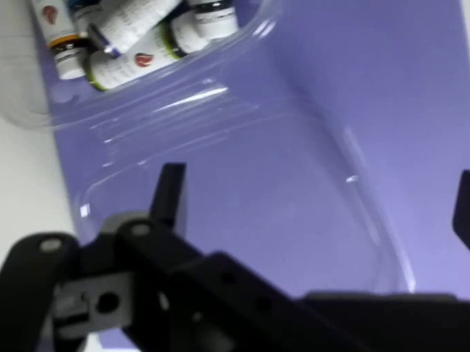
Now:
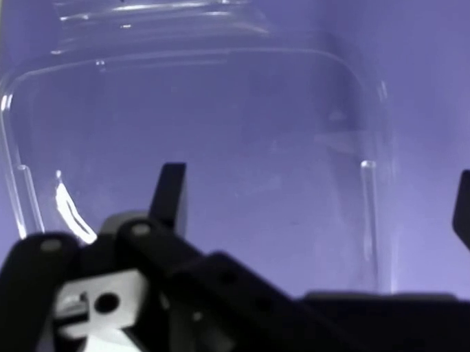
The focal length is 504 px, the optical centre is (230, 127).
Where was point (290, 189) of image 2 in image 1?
[306, 215]
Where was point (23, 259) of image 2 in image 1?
on the gripper
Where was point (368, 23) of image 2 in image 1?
[321, 81]
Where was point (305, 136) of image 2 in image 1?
[304, 174]
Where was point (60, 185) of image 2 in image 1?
hidden
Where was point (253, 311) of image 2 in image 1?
on the gripper
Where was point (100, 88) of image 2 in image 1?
[147, 182]
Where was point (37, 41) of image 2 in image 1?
[91, 161]
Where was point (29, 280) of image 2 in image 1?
on the gripper
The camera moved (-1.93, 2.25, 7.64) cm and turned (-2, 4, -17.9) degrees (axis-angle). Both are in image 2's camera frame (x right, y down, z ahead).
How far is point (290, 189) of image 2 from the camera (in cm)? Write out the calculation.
In image 1: (306, 215)
Lens distortion: small
With the camera's turn undone = (306, 215) rotated by (2, -4, 17.9) degrees = (243, 210)
Disparity in x = 243 - 290 = -47 px
Pixels from centre = 243 - 230 = 13 px
Depth = (focal length * move right - pixels from centre * move ahead) / disparity = (504 * (-1.93) - 13 * 7.64) / (-47) = (-972.72 - 99.32) / (-47) = -1072.04 / (-47) = 22.8 cm
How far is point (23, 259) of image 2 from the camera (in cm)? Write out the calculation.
In image 1: it moves with the camera, so can't triangulate
Depth ≈ 10.3 cm
